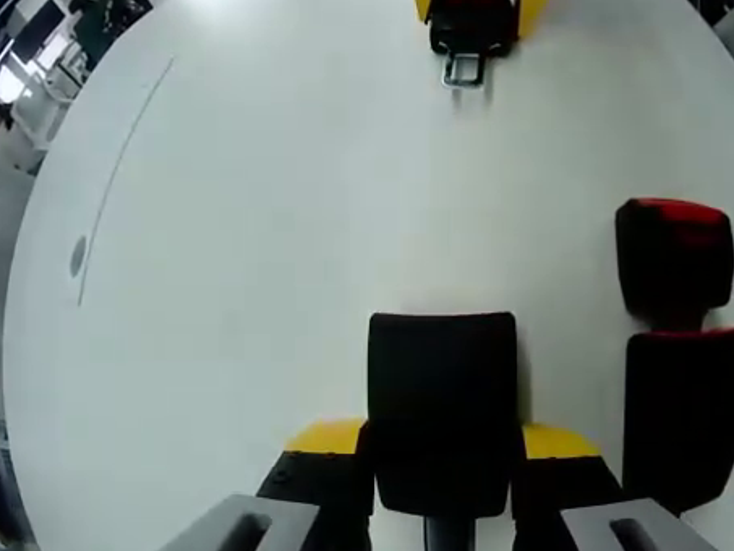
> The spot at x=167, y=367 or the spot at x=381, y=287, which one's closer? Reply in plain English.
Looks like the spot at x=381, y=287.
> The spot at x=237, y=213 or the spot at x=320, y=378, which one's closer? Reply in plain English.
Looks like the spot at x=320, y=378.
> If I'm looking through this camera, how far away is the spot at x=234, y=310? Reply in plain English.
Its depth is about 7.0 in.
> Looking at this photo, what's the depth of the spot at x=313, y=148? Reply in plain English.
The camera is 7.3 in from the spot at x=313, y=148.
